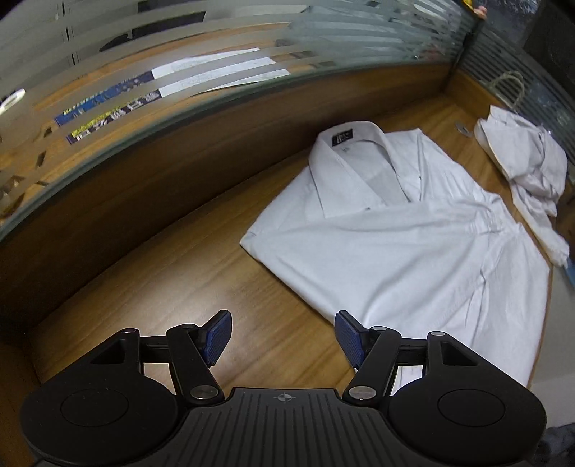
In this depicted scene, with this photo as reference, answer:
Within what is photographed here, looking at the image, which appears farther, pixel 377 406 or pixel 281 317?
pixel 281 317

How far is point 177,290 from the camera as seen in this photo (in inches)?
11.19

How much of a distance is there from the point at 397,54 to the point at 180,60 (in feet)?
1.424

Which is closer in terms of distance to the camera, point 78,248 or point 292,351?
point 78,248

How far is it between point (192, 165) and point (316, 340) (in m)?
0.238

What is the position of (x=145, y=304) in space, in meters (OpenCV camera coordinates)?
(-0.161, 0.064, 0.269)

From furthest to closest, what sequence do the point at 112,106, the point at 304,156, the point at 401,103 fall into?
1. the point at 401,103
2. the point at 304,156
3. the point at 112,106

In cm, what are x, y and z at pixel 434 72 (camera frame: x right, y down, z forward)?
(42.6, -51.0, 55.8)

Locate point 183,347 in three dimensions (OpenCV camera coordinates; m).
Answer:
(-0.040, 0.038, 0.092)

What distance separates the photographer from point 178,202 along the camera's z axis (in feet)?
0.964

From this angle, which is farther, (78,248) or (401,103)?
(401,103)

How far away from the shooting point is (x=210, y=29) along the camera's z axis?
166mm

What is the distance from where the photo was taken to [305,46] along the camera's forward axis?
0.252m

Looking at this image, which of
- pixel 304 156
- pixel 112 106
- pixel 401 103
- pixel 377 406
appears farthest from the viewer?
pixel 401 103

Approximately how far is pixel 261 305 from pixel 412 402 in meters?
0.249

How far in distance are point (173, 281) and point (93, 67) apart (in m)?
0.239

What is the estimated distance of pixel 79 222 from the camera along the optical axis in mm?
189

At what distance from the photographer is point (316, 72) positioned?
0.957 feet

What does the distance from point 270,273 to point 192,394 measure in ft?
0.827

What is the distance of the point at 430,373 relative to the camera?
71 millimetres

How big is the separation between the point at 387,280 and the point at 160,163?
28.8 centimetres

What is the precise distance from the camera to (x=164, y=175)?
24.5 cm

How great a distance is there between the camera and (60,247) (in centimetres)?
18.4
